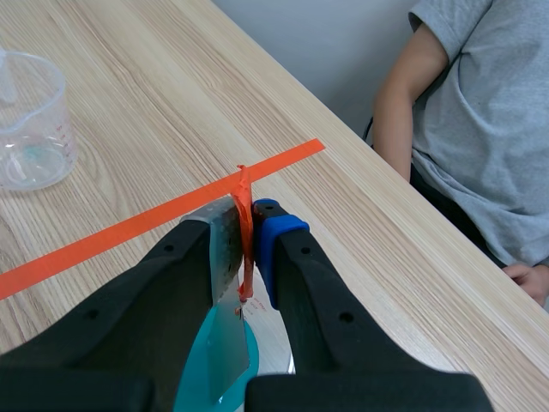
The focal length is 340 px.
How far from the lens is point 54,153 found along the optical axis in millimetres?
271

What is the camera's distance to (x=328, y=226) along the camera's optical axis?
361mm

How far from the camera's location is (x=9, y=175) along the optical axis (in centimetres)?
26.3

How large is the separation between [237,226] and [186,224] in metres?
0.025

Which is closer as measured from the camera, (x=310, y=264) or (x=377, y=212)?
(x=310, y=264)

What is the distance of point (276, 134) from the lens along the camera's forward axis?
42.3cm

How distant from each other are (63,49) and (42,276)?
1.001 feet

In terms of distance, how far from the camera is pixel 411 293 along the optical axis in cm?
33.7

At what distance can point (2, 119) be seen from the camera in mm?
321

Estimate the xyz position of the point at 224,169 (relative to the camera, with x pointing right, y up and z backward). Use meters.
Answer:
(-0.061, 0.038, -0.368)

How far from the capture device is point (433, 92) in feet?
2.230

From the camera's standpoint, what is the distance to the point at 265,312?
28.8 centimetres

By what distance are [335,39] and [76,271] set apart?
781 millimetres

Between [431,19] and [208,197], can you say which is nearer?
[208,197]

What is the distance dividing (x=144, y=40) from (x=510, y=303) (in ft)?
1.853

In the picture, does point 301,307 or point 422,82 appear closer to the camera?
point 301,307

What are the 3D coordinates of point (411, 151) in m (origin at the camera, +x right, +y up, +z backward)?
(0.261, 0.104, -0.665)

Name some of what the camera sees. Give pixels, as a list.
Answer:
- orange tie [245, 206]
